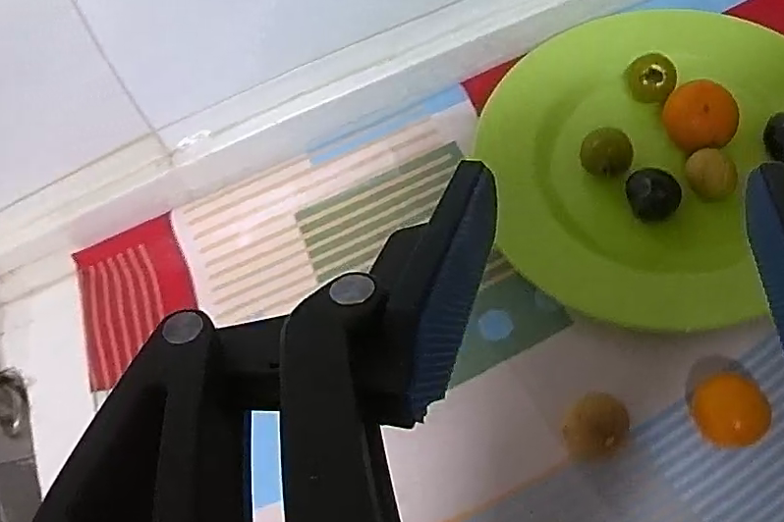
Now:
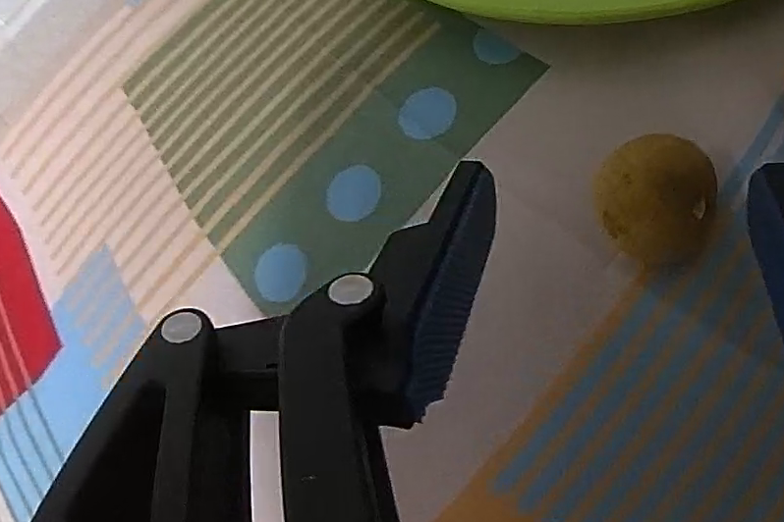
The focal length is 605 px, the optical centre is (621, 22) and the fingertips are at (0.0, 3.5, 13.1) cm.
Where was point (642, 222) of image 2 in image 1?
[577, 436]
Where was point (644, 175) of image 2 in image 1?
[586, 417]
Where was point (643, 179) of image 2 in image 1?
[584, 419]
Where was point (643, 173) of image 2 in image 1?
[586, 416]
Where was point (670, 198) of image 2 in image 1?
[593, 432]
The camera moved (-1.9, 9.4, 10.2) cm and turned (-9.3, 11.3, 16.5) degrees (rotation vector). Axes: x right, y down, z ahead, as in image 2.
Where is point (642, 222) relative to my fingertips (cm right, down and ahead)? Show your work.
Same point in image 1: (577, 436)
Lens distortion: too large to triangulate
Depth ≈ 11.8 cm
Right of the camera ≈ 0.4 cm
Down from the camera ≈ 4.1 cm
From the fingertips = (right, down, depth) - fingertips = (0.4, 4.1, 11.8) - (0.0, 3.5, 13.1) = (0.4, 0.6, -1.3) cm
If I closed now, would that point be between the fingertips? yes
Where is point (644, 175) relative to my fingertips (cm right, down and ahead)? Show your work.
Same point in image 1: (586, 417)
Lens distortion: too large to triangulate
Depth ≈ 12.1 cm
Right of the camera = (x - centre x) × depth / focal length = (644 - 621) × 12.1 / 605 = 0.5 cm
Down from the camera = (y - centre y) × depth / focal length = (175 - 22) × 12.1 / 605 = 3.1 cm
From the fingertips = (right, down, depth) - fingertips = (0.5, 3.1, 12.1) - (0.0, 3.5, 13.1) = (0.5, -0.4, -1.0) cm
If I closed now, would that point be between the fingertips? yes
